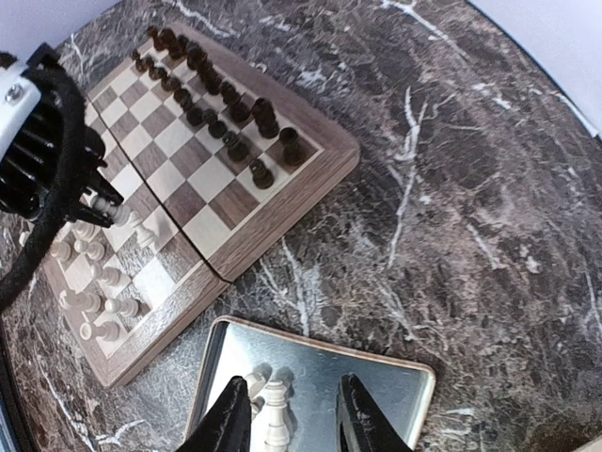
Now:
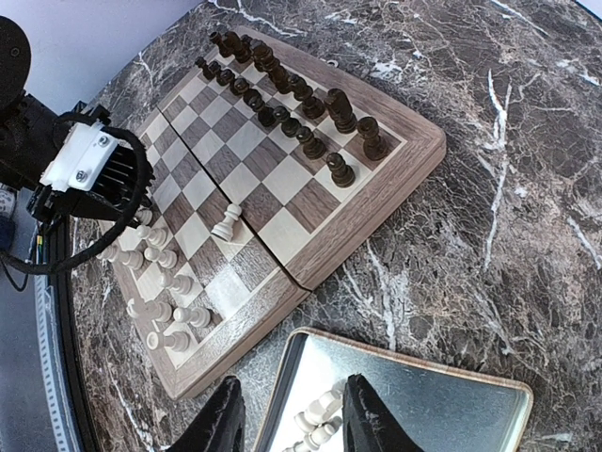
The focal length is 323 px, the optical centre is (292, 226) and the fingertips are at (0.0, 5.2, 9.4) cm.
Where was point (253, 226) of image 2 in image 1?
[178, 222]
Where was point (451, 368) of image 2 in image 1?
[359, 352]
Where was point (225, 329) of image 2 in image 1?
[152, 318]
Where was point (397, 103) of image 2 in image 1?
[317, 113]
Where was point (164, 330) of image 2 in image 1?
[93, 320]
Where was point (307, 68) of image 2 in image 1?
[236, 72]
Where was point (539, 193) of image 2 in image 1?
[442, 201]
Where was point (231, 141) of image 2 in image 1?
[159, 138]
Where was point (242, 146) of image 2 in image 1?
[169, 143]
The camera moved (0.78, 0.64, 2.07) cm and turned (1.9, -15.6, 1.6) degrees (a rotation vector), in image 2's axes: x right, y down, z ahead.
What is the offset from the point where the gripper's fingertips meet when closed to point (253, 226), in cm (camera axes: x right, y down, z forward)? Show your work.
Same point in image 1: (178, 222)
Lens distortion: too large to triangulate
Estimated depth: about 23.6 cm
Right of the camera = (x - centre x) * depth / focal length = (253 - 292) * 23.6 / 323 = -2.8 cm
Down from the camera = (y - centre y) * depth / focal length = (226 - 226) * 23.6 / 323 = 0.0 cm
Offset = (right, down, depth) - fingertips = (-2.8, 0.0, 23.6) - (0.0, 5.2, 9.4) = (-2.8, -5.2, 14.2) cm
Between the fingers? no
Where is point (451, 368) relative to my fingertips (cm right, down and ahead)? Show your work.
Same point in image 1: (359, 352)
Lens distortion: too large to triangulate
Estimated depth: about 16.6 cm
Right of the camera: about 9.6 cm
Down from the camera: about 8.6 cm
Offset = (right, down, depth) - fingertips = (9.6, 8.6, 16.6) - (0.0, 5.2, 9.4) = (9.6, 3.4, 7.2) cm
Between the fingers? no
